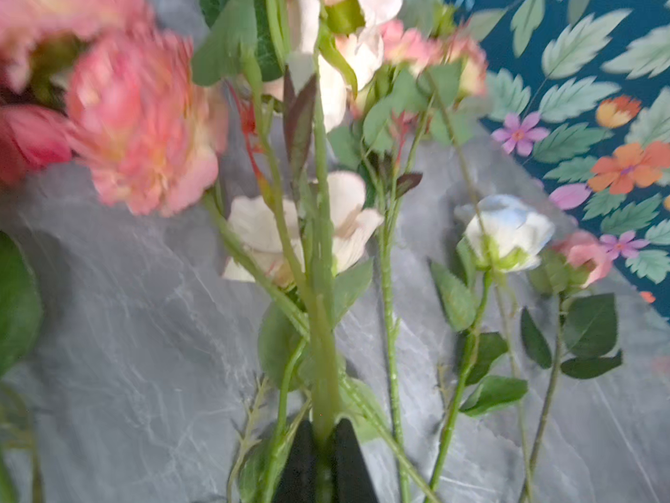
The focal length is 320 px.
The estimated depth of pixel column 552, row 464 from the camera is 28.0 cm.
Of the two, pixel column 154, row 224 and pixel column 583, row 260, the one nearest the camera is pixel column 154, row 224.
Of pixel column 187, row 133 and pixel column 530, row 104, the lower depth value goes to pixel column 187, row 133.
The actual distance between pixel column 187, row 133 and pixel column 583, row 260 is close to 38.5 cm.
